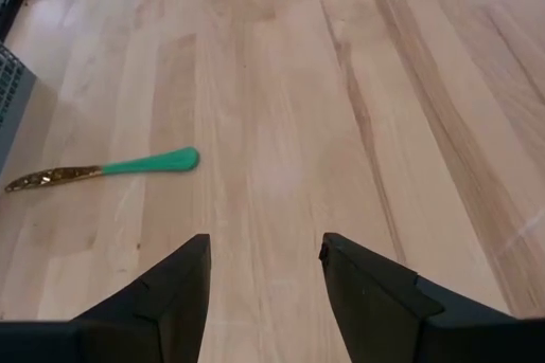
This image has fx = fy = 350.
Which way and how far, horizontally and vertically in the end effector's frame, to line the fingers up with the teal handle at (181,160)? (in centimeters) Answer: 5.9 centimeters left, 2.1 centimeters down
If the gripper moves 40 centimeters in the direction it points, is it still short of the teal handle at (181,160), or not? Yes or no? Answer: no
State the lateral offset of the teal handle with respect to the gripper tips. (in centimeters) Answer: 5.9 centimeters left
